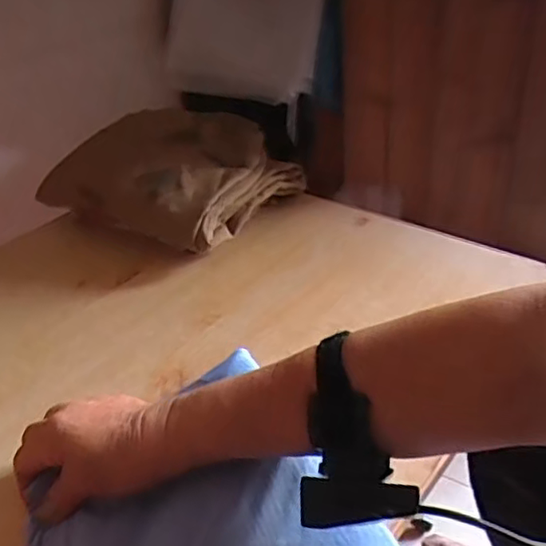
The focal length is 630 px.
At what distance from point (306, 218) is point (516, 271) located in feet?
0.83

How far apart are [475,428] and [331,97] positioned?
1143 mm

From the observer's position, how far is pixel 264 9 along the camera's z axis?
4.086 ft

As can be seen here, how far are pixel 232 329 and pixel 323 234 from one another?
18.9 centimetres

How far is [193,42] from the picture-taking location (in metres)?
1.39

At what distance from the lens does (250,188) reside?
2.450 feet

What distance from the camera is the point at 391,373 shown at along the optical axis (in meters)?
0.34

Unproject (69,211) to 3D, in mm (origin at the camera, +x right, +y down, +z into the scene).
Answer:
(-254, -77, 782)

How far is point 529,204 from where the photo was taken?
1.58 m

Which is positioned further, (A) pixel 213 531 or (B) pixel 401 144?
(B) pixel 401 144

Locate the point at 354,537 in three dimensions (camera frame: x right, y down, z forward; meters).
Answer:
(0.052, 0.169, 0.399)

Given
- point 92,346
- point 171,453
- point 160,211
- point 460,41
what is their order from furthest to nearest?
point 460,41
point 160,211
point 92,346
point 171,453

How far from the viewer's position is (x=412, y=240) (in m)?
0.71

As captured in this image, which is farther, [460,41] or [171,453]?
[460,41]

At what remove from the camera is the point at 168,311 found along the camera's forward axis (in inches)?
25.52

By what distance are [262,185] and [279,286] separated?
0.501ft

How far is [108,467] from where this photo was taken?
39.9 cm

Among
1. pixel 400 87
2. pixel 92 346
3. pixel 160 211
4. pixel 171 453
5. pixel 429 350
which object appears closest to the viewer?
pixel 429 350

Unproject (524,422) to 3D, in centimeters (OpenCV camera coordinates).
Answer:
(13.3, 7.9, 33.2)

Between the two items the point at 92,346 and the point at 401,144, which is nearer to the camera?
the point at 92,346

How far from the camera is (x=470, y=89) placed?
1264 mm

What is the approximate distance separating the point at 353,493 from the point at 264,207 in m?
0.48

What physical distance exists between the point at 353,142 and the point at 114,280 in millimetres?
925
